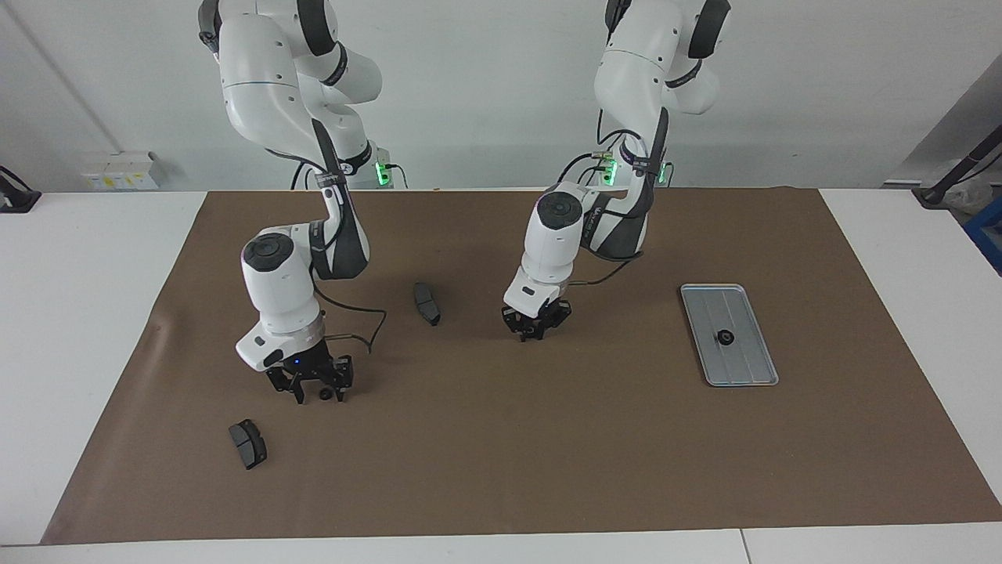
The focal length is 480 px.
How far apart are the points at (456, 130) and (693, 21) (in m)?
1.171
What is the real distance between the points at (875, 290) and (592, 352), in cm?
68.3
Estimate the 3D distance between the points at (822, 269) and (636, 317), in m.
0.478
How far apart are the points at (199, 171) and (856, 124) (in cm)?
262.9
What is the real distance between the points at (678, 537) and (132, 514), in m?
0.890
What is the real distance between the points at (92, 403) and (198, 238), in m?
0.410
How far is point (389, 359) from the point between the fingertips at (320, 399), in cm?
14.4
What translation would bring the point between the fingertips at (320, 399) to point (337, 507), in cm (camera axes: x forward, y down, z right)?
-10.2, 15.5, 6.6
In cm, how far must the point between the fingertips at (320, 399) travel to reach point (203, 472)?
21.6
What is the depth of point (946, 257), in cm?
115.1
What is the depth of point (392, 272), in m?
1.085
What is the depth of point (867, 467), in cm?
85.7
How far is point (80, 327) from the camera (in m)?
0.983
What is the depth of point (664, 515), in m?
0.799
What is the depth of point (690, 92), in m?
1.096
